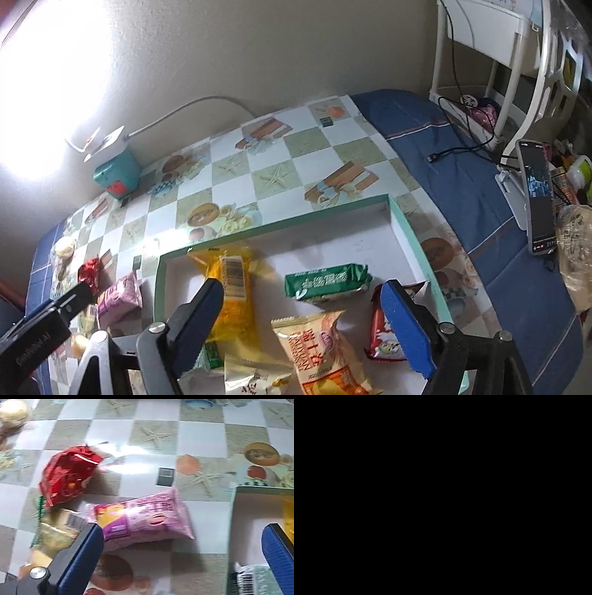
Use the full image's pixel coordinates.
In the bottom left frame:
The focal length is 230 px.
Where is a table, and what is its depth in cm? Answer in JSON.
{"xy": [257, 417], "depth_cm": 33.5}
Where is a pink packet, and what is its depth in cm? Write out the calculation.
Position in the image: (145, 518)
Edge pixels: (132, 499), (140, 542)
Apparent span = sqrt((140 - 132)**2 + (542 - 499)**2) = 44 px
Real span ~ 4.3 cm
Depth = focal length * real span / apparent span = 230 * 4.3 / 44 = 22.5 cm
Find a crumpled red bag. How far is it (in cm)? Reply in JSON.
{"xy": [67, 475], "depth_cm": 23.8}
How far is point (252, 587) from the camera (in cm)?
18.2
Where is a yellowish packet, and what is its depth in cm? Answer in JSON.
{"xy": [59, 533], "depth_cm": 21.3}
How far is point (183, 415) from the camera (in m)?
0.333
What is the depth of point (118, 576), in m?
0.211
